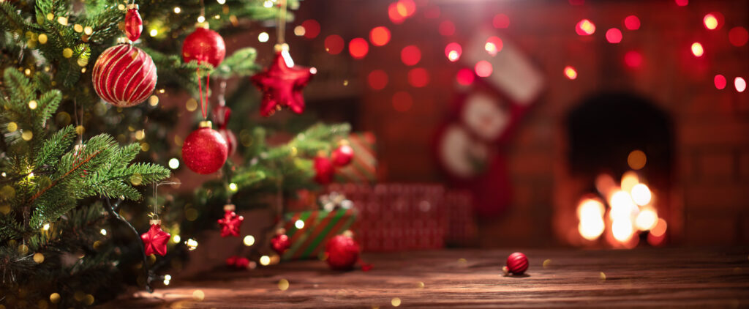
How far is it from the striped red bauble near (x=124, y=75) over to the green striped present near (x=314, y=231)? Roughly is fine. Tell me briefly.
556 mm
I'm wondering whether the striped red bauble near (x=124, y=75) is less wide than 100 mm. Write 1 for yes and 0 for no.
1
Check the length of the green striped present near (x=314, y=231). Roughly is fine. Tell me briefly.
Estimated 144 mm.
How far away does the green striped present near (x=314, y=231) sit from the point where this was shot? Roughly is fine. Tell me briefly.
1418 mm.
